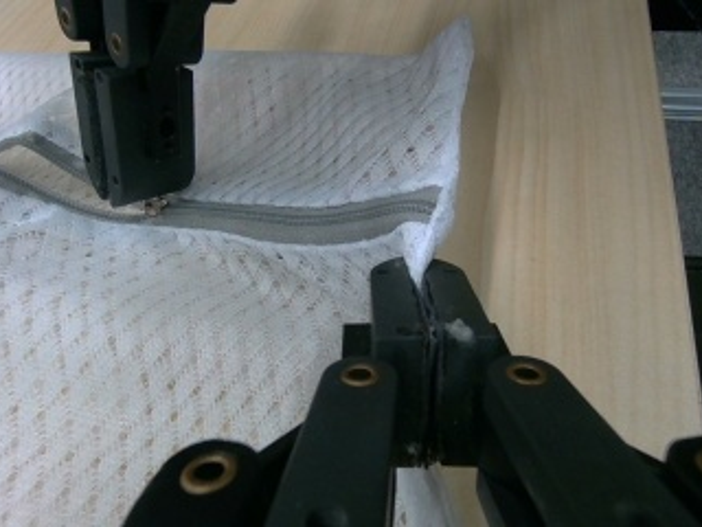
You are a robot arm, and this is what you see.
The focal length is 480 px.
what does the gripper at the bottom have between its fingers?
it's pinching the edge of the white mesh fabric near the end of the zipper.
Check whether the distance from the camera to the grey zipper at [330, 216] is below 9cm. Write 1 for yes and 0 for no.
0
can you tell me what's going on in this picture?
two black robot grippers are working on a white mesh bag with a partly open grey zipper, on a pale wooden surface.
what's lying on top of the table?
a white mesh bag is lying on the table.
